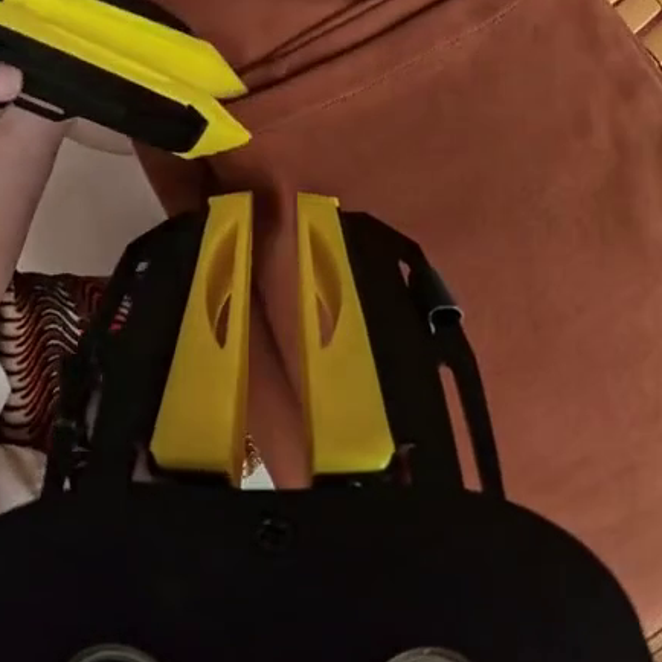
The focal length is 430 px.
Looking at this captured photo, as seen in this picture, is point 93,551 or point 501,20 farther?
point 501,20

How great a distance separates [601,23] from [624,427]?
207 millimetres

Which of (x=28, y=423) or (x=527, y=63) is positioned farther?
(x=28, y=423)

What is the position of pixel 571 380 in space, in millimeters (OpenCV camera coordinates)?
(115, 30, 195)

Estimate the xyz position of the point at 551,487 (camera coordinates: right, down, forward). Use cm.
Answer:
(11.0, 8.4, 20.2)

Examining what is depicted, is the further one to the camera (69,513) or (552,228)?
(552,228)

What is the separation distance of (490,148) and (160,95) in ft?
0.50

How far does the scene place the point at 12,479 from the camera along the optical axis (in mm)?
238

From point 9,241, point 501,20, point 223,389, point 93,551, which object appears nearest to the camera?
point 93,551

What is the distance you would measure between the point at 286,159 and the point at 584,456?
0.691 ft

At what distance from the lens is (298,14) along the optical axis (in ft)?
0.59

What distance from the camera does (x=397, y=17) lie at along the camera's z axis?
0.17 m

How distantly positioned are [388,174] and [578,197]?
0.10 m

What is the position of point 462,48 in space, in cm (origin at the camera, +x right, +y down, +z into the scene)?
(7.1, -13.4, 17.6)

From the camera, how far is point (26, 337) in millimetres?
300

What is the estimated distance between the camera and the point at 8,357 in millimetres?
281

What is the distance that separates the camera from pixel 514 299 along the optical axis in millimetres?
193

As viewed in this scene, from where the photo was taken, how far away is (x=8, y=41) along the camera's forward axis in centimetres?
8.1

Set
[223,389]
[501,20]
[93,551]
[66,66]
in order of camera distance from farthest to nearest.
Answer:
1. [501,20]
2. [66,66]
3. [223,389]
4. [93,551]

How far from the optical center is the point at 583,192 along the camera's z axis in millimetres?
184

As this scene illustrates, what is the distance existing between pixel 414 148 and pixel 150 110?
0.414 ft

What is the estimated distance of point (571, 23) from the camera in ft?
0.54

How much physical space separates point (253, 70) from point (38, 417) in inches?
12.02
